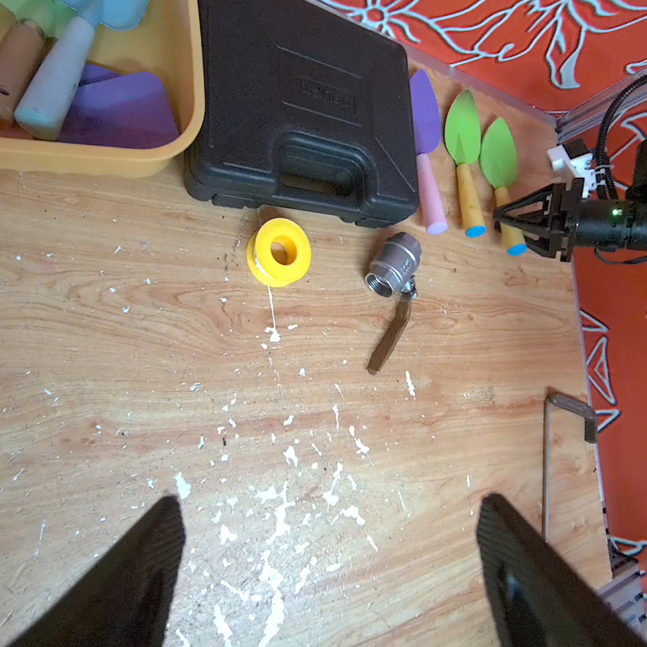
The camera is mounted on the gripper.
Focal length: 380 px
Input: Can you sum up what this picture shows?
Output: A worn wooden tabletop holds a black case, a roll of yellow tape, a metal valve with a lever, a hacksaw-like frame and several colourful trowel-shaped tools, with a black robotic gripper at the right.
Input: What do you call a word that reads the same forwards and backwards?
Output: A word that reads the same in both directions is called a palindrome.
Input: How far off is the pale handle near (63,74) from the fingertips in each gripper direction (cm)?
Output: 19.3 centimetres left, then 10.2 centimetres up, then 25.4 centimetres forward.
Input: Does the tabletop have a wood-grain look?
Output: Yes, the tabletop has a wood-grain look.
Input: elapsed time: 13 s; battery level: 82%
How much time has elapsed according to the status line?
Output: The elapsed time is 13 seconds.
